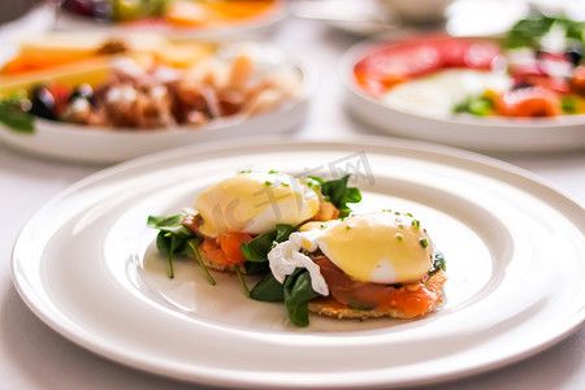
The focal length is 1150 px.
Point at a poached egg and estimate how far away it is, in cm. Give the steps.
Position in the image: (359, 250)
Edge pixels: (268, 254), (433, 246)
Span in pixels = sqrt((433 - 268)^2 + (254 - 246)^2) = 165 px
Actual span ≈ 8.3 cm
Distance = focal length * actual span / span in pixels = 1150 * 8.3 / 165 = 57.8 cm
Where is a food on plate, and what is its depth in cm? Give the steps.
Position in the image: (310, 246)
Edge pixels: (151, 217), (445, 280)
Span in pixels = sqrt((445 - 151)^2 + (280 - 217)^2) = 301 px
Actual span ≈ 15.4 cm
Distance = focal length * actual span / span in pixels = 1150 * 15.4 / 301 = 58.8 cm
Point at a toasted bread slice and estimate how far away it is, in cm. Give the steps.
Position in the image: (373, 313)
Edge pixels: (310, 311), (442, 289)
Span in pixels = sqrt((442 - 310)^2 + (311 - 289)^2) = 134 px
Actual span ≈ 6.7 cm
Distance = focal length * actual span / span in pixels = 1150 * 6.7 / 134 = 57.5 cm
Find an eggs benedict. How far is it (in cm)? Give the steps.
Position in the image: (250, 217)
Edge pixels: (159, 246), (356, 189)
Span in pixels = sqrt((356 - 159)^2 + (246 - 189)^2) = 205 px
Actual span ≈ 11.2 cm
Distance = focal length * actual span / span in pixels = 1150 * 11.2 / 205 = 62.8 cm
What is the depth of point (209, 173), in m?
0.749
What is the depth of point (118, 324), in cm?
55.8
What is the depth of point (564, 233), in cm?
63.3
